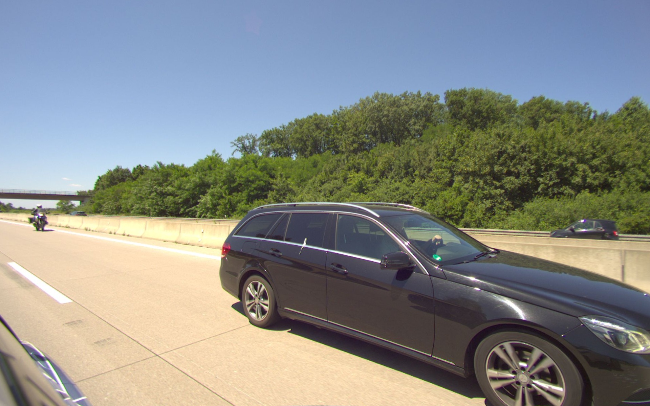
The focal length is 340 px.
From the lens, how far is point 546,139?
30.8 meters

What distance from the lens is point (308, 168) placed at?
54.2 meters

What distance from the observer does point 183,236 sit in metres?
13.6

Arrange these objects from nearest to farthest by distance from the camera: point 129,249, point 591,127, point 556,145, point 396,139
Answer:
point 129,249 → point 556,145 → point 591,127 → point 396,139

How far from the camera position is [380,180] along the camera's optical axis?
1545 inches

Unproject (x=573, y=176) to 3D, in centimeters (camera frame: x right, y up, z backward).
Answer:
(2103, 205, -2800)

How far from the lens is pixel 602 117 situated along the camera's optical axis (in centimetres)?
3578

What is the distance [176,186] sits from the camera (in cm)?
6091

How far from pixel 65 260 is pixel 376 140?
66.3 metres

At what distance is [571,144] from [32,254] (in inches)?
1438

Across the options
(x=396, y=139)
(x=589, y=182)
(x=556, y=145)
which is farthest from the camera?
(x=396, y=139)

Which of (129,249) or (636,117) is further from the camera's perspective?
(636,117)

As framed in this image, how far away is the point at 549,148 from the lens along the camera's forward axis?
97.6ft

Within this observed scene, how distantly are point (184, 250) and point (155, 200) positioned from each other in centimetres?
5986

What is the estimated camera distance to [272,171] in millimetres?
60648

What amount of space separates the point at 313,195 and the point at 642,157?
2913 cm

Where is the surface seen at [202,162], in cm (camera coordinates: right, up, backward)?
(-2406, 791, -6910)

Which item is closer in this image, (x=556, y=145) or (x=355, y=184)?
(x=556, y=145)

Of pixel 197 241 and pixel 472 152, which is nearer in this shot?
pixel 197 241

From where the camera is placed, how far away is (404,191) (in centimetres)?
3376

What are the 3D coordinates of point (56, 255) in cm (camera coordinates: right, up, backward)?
(-827, -163, -1059)

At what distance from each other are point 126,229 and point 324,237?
624 inches

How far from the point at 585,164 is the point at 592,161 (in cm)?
78
